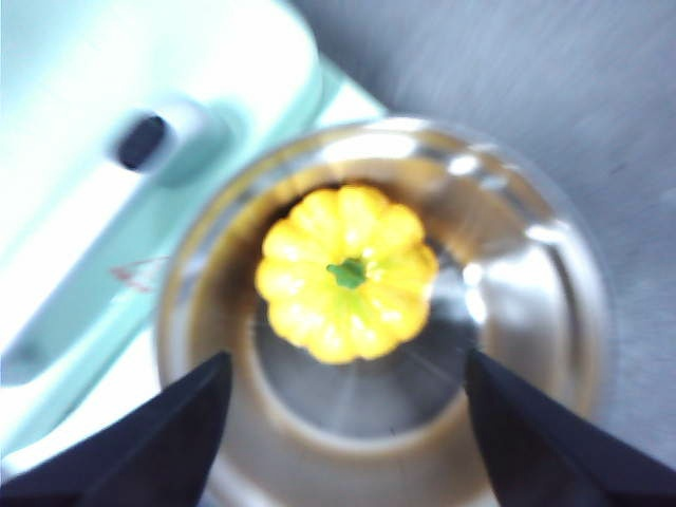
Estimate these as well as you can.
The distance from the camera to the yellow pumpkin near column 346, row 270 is 18.8 centimetres.
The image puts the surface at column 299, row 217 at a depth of 19.3 centimetres.
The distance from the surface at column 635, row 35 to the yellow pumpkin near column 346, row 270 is 26.1 centimetres.
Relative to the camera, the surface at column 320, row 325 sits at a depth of 19.3 centimetres.
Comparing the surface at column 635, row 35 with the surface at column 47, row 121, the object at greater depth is the surface at column 635, row 35.
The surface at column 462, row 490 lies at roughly 18.8 centimetres from the camera.
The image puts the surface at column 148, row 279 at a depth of 21.4 centimetres.
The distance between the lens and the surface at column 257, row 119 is 20.3 centimetres.
